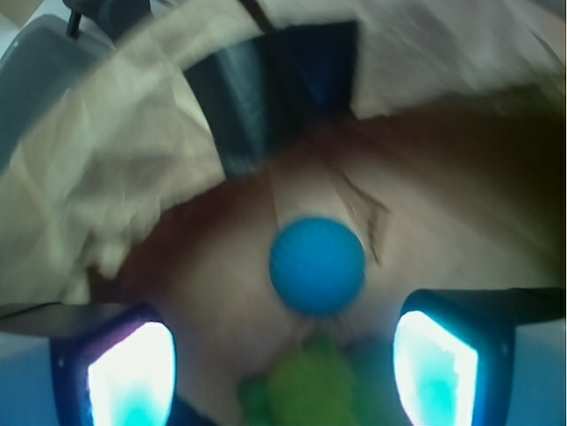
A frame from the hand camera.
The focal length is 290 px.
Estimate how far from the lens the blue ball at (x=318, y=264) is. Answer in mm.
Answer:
It's about 114 millimeters away.
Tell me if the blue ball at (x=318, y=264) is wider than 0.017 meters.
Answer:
Yes.
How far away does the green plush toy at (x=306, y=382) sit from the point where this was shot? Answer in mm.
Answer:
113 millimeters from the camera.
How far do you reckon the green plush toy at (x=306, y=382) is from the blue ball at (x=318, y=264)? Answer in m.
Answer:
~0.047 meters
